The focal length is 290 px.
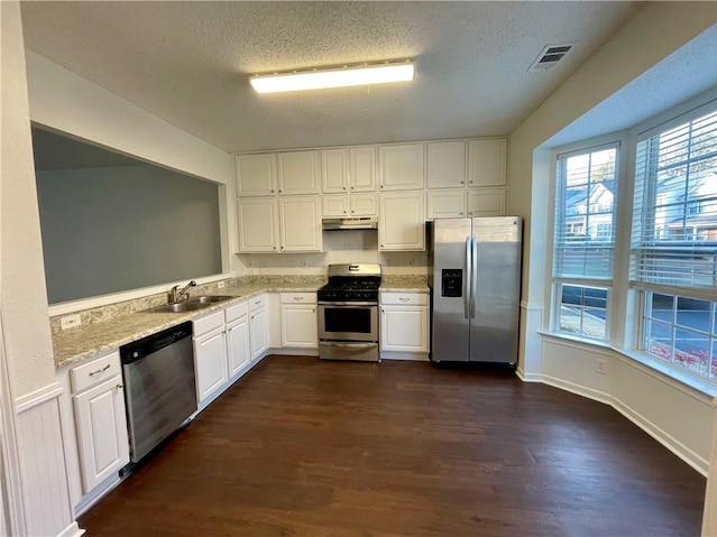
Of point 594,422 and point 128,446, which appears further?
point 594,422

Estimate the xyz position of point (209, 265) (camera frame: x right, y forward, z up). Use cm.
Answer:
(-224, 438, 5)

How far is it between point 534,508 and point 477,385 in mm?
1369

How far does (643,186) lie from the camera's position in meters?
2.25

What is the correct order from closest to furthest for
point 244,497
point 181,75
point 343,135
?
point 244,497 → point 181,75 → point 343,135

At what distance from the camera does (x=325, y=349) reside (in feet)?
11.6

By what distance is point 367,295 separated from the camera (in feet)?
11.2

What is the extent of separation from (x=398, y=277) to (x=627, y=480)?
107 inches

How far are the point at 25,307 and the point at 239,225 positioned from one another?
278 centimetres

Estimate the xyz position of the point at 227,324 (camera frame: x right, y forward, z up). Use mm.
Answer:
(-1264, 2813, -539)

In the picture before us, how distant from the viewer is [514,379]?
9.87 ft

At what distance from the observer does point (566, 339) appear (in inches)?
108

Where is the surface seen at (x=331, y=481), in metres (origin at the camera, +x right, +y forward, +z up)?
(-0.16, 1.75, -1.28)

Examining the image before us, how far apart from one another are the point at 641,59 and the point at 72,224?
632cm

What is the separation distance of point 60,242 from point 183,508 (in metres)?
4.66

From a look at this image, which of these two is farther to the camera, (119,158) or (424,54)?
(119,158)

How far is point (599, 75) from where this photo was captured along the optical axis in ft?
6.15

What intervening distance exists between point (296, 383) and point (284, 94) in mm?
2650

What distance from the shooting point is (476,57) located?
1.90m

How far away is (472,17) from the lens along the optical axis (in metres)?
1.56

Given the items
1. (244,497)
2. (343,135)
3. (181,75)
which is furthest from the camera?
(343,135)

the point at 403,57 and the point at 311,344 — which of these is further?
the point at 311,344

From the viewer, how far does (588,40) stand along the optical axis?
177cm
